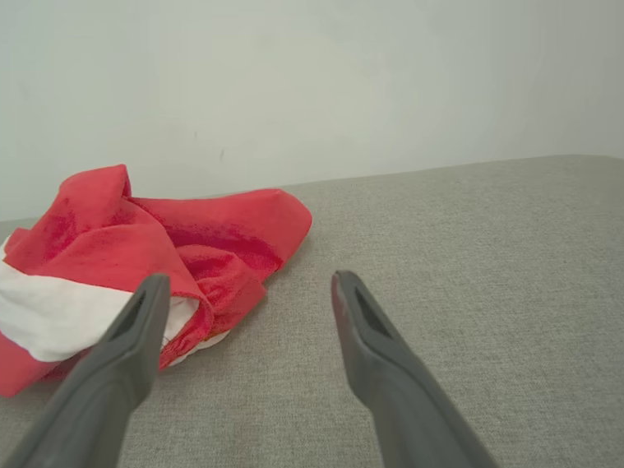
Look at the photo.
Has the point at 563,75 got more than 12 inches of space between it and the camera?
yes
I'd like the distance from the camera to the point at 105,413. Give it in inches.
2.6 inches
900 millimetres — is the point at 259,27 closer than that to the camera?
yes
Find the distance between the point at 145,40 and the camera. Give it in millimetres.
553 millimetres
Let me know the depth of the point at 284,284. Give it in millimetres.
283 millimetres
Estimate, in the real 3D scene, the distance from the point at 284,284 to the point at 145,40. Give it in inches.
17.9 inches
